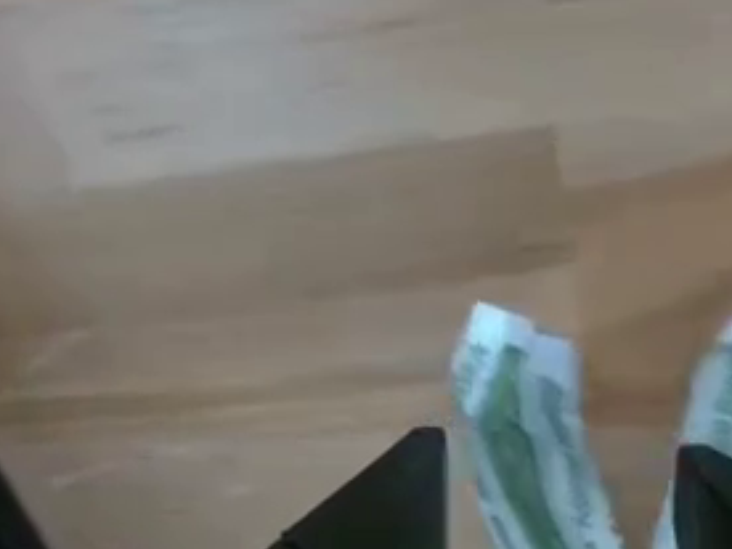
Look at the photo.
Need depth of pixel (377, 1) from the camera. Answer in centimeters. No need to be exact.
About 10 centimeters.
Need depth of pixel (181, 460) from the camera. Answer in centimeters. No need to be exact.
About 15 centimeters.
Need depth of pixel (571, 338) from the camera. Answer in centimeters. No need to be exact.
About 11 centimeters.
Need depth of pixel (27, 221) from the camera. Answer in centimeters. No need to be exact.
About 14 centimeters.
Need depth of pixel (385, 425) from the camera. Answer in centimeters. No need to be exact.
About 13 centimeters.
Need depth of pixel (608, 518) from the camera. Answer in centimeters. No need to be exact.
About 12 centimeters.
